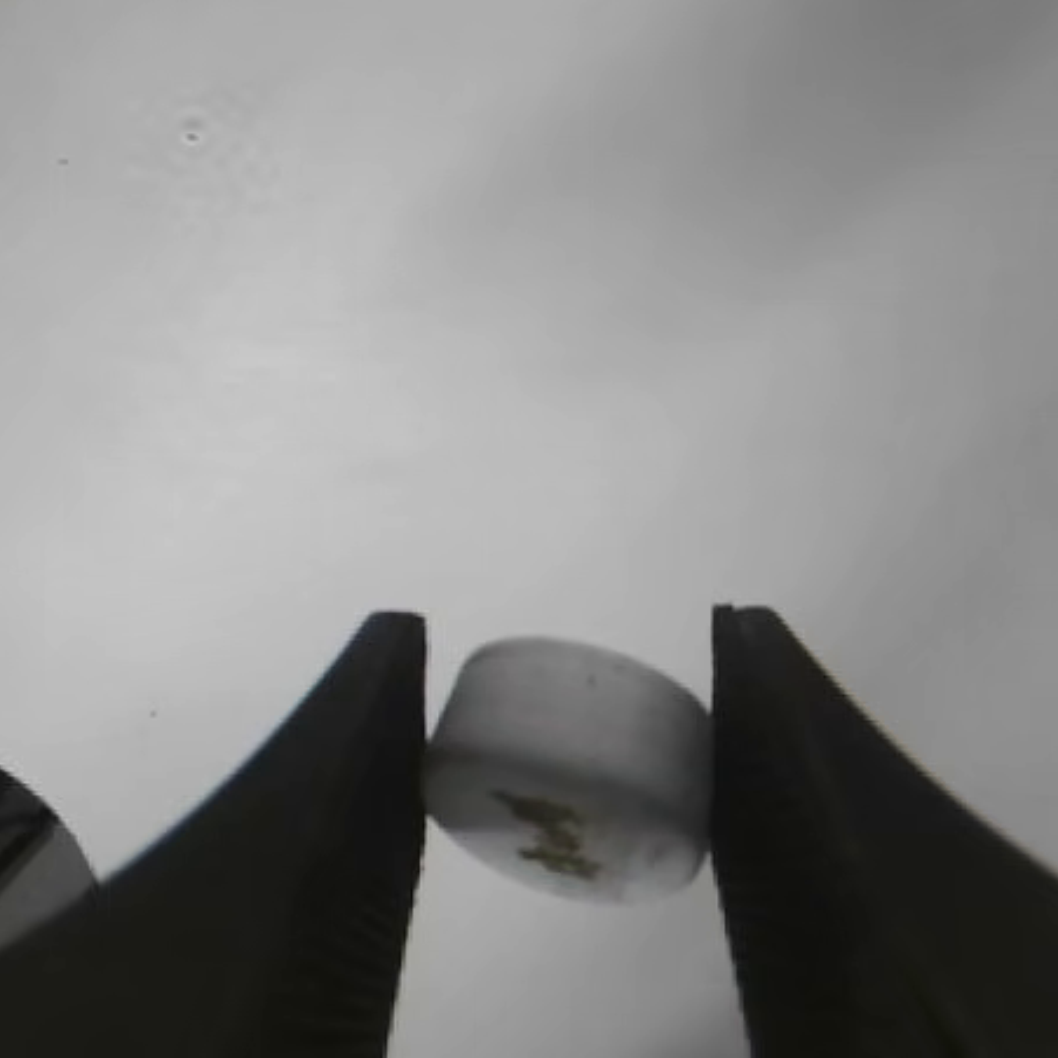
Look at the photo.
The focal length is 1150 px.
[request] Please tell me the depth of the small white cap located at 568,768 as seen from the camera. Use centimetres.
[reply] Maybe 10.2cm.
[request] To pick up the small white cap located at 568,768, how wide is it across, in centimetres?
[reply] 2.7cm
